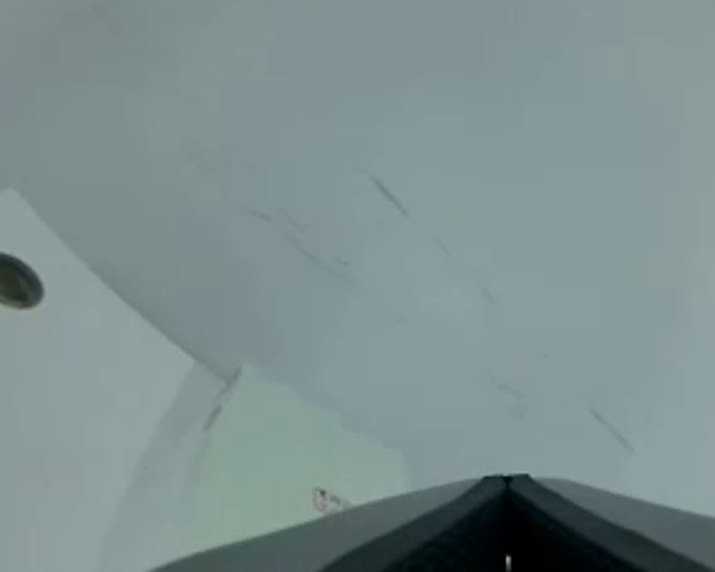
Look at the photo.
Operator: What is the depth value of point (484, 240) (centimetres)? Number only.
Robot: 63.6
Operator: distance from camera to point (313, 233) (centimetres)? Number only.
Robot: 62.5
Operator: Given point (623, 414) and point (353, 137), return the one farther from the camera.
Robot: point (623, 414)
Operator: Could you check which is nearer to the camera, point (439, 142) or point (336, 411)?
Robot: point (439, 142)
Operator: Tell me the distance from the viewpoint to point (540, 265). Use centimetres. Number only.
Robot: 65.0
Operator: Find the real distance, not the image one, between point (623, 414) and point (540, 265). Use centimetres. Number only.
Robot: 49.2
